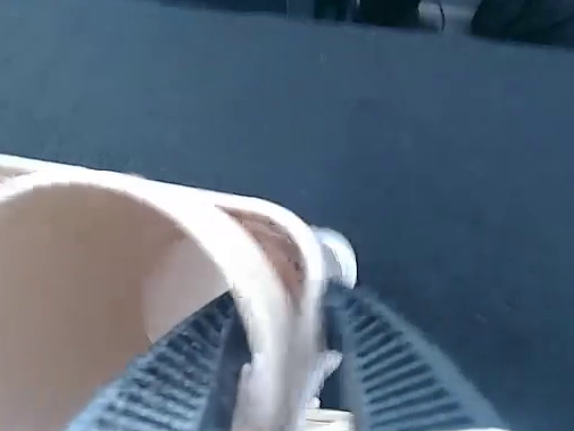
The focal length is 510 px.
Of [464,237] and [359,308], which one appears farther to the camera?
[464,237]

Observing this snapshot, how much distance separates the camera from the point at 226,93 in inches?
15.25

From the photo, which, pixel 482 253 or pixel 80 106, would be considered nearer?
pixel 482 253

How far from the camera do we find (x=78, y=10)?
0.46 meters

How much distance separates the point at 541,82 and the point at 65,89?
35.5 cm

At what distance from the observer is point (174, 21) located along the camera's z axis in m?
0.44

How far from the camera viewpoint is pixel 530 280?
0.29 meters

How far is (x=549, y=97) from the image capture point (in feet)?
1.17

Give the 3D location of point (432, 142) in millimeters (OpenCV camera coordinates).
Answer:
(98, -49, 344)

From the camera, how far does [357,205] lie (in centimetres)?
32.4

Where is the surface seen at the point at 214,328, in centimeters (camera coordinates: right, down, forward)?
(-1.6, 2.4, 11.1)

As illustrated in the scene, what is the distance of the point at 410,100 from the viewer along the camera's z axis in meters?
0.36

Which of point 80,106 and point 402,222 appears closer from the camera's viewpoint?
point 402,222

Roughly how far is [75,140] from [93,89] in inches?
1.99

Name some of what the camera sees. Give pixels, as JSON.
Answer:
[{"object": "cup", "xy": [66, 304]}]

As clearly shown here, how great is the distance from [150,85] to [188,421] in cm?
35.2

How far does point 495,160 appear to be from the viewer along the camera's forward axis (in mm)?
332

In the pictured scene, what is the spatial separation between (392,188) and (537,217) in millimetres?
87
